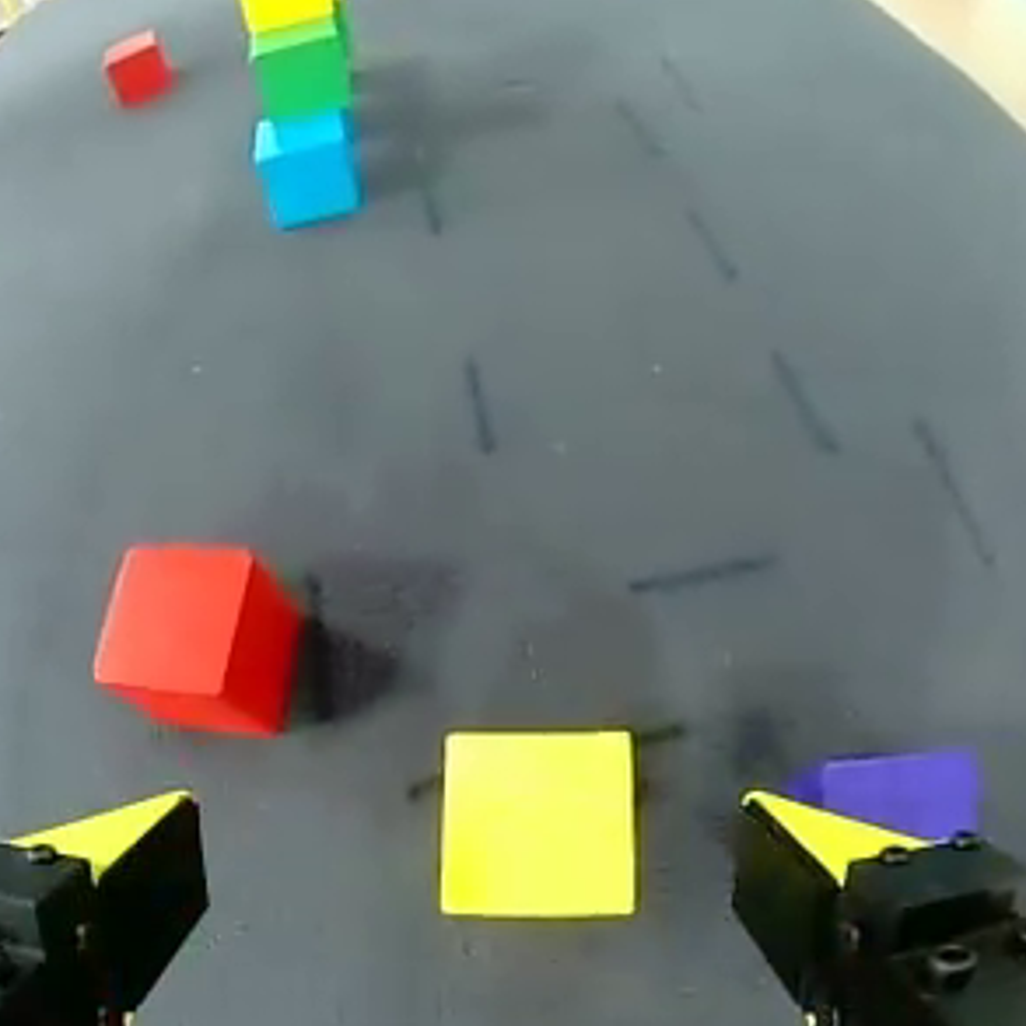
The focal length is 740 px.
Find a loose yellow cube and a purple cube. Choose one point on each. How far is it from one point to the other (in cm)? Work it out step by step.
Loose yellow cube: at (537, 821), depth ≈ 11.0 cm
Purple cube: at (894, 786), depth ≈ 10.6 cm
Offset across the image ≈ 6.0 cm
Depth offset = 11.0 - 10.6 = 0.4 cm
Distance = sqrt(offset across the image^2 + depth offset^2) = sqrt(6.0^2 + 0.4^2) = 6.0 cm
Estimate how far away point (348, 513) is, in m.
0.175
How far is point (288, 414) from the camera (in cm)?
19.1
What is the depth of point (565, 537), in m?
0.167
